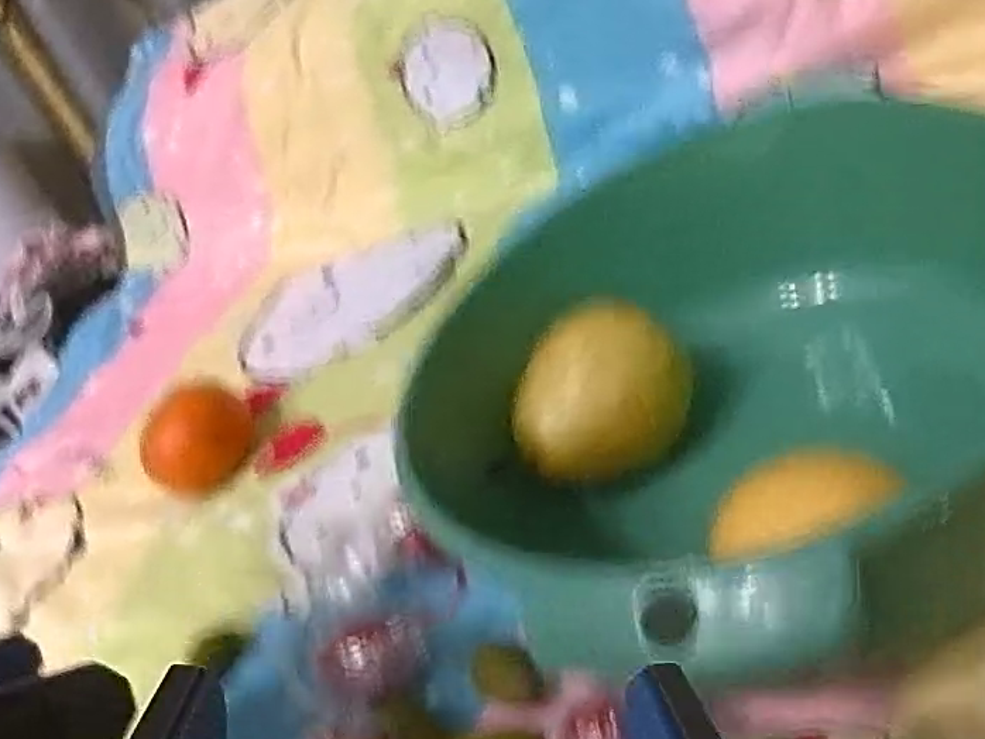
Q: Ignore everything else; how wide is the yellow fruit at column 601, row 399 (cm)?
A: 5.8 centimeters.
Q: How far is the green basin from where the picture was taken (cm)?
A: 27.5 centimeters.
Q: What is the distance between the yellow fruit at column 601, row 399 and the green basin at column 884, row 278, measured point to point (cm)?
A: 11.7 centimeters.
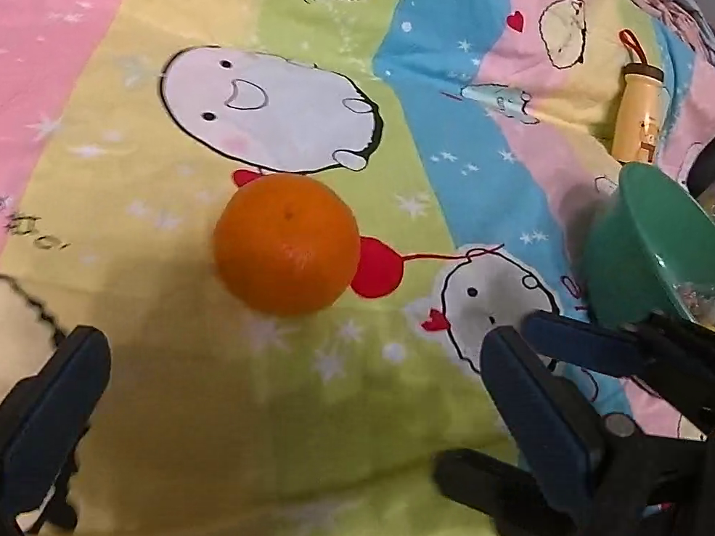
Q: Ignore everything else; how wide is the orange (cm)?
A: 6.4 centimeters.
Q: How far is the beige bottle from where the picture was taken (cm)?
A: 45.5 centimeters.
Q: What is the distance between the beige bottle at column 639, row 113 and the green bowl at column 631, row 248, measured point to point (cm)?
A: 35.7 centimeters.
